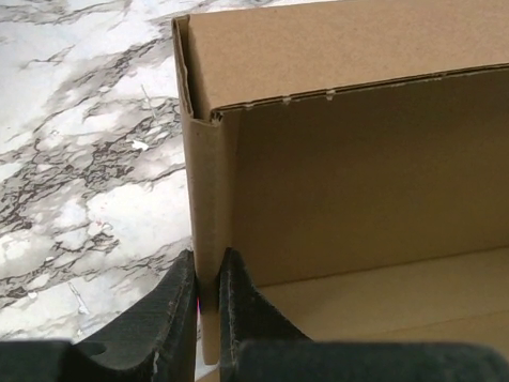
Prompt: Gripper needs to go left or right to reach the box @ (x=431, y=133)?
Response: right

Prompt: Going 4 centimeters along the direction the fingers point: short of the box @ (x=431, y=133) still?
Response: no

